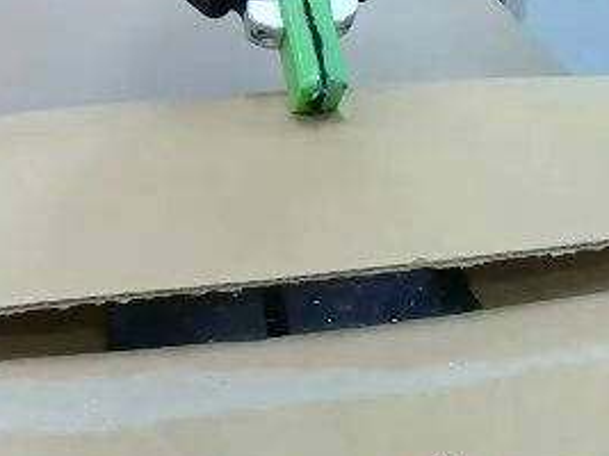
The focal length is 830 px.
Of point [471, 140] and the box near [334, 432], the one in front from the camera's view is the box near [334, 432].
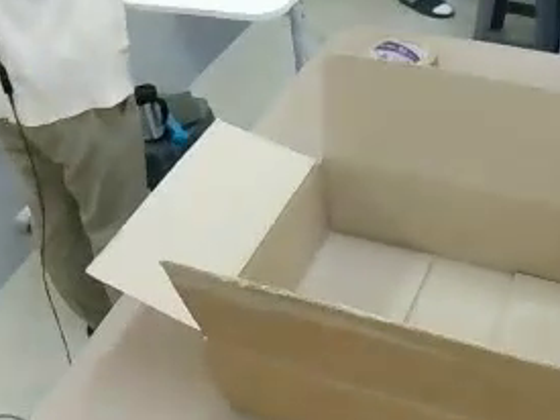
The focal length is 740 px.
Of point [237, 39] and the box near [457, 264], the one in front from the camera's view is the box near [457, 264].
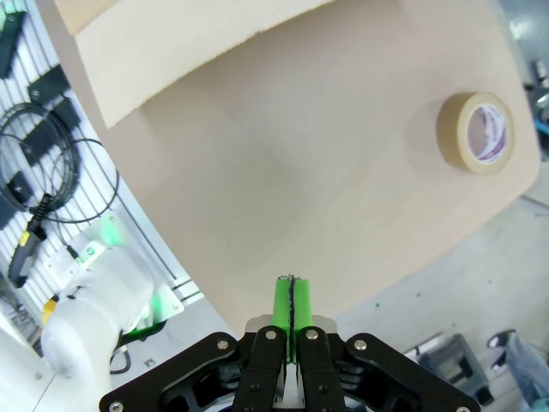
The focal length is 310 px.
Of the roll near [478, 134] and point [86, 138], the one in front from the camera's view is the roll near [478, 134].
